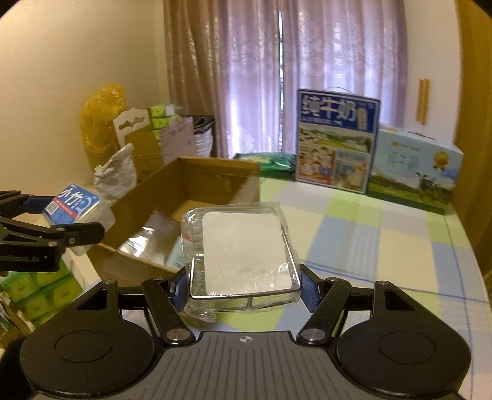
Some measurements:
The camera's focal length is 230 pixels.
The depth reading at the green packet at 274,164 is 27.3 inches.
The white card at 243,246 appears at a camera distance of 5.1 inches.
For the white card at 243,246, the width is 1.8 inches.
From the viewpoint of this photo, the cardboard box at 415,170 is 19.5 inches away.
